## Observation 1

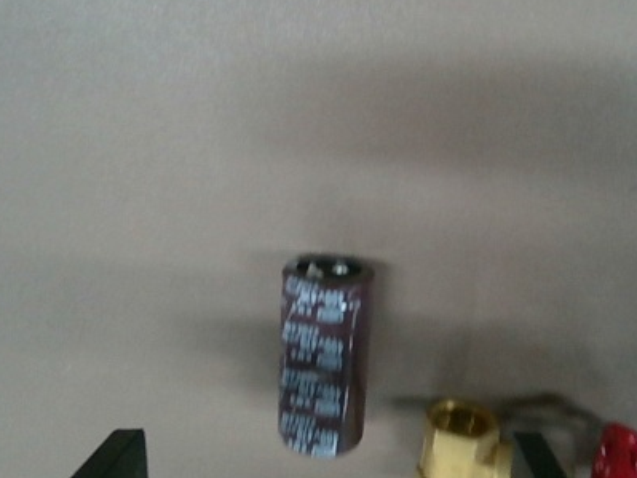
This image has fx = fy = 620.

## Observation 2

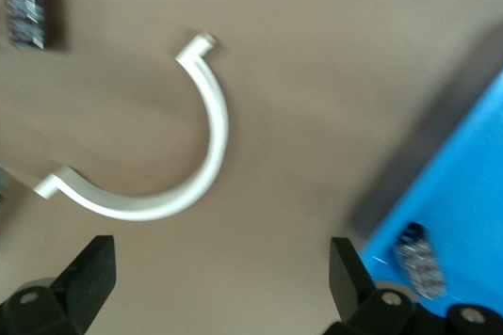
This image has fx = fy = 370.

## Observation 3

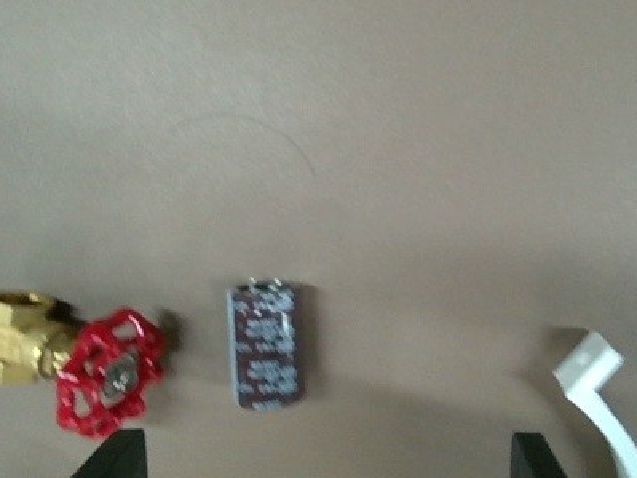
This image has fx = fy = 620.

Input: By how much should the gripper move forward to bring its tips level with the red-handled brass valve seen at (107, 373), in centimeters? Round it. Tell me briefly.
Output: Something like 7 cm.
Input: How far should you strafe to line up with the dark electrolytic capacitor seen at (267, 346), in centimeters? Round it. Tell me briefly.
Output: Approximately 3 cm to the left.
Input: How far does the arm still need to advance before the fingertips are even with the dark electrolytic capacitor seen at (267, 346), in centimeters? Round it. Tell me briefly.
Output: I'd say 7 cm.
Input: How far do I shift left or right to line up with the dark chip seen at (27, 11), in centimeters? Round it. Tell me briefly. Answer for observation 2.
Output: About 14 cm to the left.
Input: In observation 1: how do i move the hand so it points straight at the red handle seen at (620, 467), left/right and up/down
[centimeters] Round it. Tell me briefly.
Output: Approximately 9 cm to the right and 1 cm down.
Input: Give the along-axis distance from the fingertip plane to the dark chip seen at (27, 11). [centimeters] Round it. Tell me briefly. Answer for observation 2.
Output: 11 cm from the fingertips.
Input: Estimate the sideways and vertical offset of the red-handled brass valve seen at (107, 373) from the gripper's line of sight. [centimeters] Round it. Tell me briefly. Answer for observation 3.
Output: 9 cm to the left and 0 cm up should do it.
